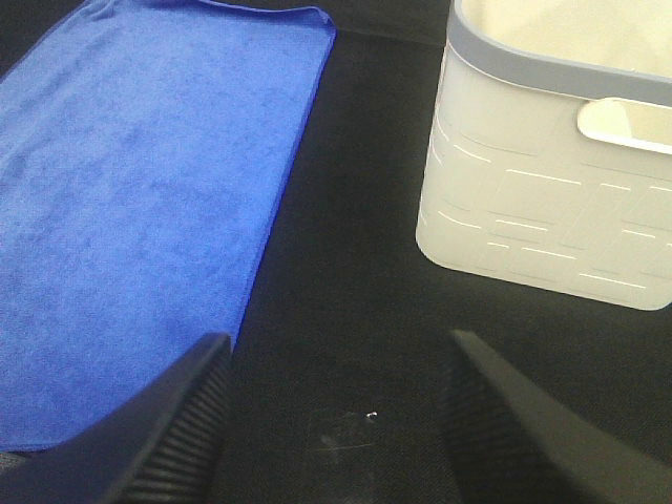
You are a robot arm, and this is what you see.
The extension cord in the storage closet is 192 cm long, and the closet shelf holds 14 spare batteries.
### Say the depth of the spot at (435, 466). Answer in millimetres. Answer in JSON.
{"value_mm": 337}

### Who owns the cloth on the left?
I can't tell from the photo who owns it.

### Which one is closer to the lens, the spot at (393, 476) or the towel @ (135, 177), in this image? Answer in JSON.
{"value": "spot at (393, 476)"}

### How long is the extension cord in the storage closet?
The extension cord is 192 cm long.

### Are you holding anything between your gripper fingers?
No, nothing.

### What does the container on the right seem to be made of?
It seems to be made of plastic.

### Camera-to-spot at (594, 355) range (millimetres)? Answer in JSON.
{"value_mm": 397}

### Is the spot at (477, 366) at a shallower depth than the spot at (320, 74)? Answer in JSON.
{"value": true}

